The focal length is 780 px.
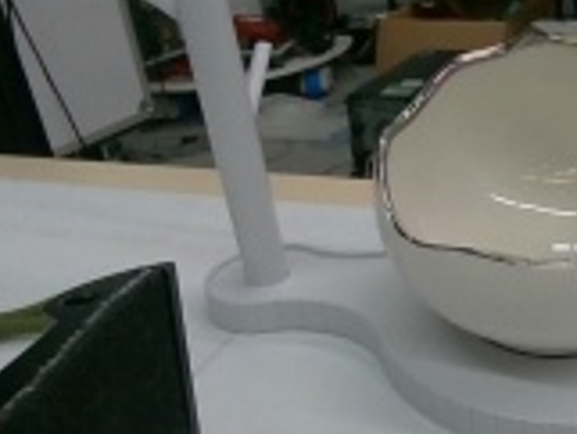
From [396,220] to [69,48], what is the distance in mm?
2331

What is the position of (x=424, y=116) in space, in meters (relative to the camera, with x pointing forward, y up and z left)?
(0.304, 0.039, -0.053)

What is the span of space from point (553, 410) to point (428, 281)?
62 mm

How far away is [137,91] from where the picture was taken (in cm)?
268.7

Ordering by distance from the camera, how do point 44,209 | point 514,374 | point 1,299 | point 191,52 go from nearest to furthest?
point 514,374 → point 191,52 → point 1,299 → point 44,209

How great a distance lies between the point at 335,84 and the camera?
3.003 meters

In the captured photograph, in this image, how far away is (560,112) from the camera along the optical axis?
29.6 centimetres

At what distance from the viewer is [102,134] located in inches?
101.58

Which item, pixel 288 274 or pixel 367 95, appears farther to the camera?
pixel 367 95

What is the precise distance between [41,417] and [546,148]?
0.885 feet

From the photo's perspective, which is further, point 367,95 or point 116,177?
point 367,95

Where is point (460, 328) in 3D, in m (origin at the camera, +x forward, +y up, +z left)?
(0.276, -0.040, -0.062)

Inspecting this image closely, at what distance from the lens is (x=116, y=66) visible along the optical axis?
260.6cm

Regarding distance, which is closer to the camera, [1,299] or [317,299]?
[317,299]

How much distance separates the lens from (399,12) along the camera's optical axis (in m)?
2.667

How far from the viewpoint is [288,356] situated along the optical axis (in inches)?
13.21

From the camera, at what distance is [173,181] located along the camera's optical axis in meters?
0.603

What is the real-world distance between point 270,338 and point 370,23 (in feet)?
9.262

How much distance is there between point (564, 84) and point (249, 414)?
176mm

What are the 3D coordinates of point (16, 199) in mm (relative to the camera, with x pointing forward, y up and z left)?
(569, 10, 173)

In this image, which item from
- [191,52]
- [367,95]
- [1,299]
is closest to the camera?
[191,52]

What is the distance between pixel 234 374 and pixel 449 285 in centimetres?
11.7

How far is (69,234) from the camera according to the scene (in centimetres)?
49.8
